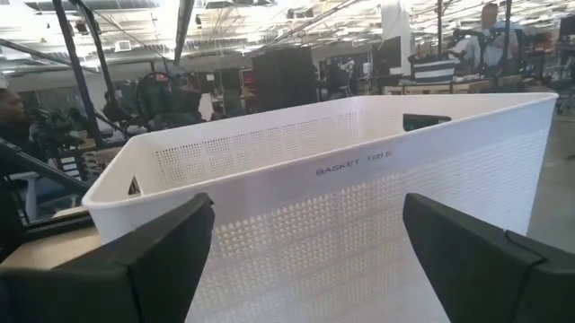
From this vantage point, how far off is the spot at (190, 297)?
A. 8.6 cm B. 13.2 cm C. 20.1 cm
A
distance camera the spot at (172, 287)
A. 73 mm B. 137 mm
A
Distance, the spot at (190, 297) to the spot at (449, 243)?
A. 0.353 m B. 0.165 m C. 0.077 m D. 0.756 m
C
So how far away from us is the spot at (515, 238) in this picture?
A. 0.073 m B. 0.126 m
A
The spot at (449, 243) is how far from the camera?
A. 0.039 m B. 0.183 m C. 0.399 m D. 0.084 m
D
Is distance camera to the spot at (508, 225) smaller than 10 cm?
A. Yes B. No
B
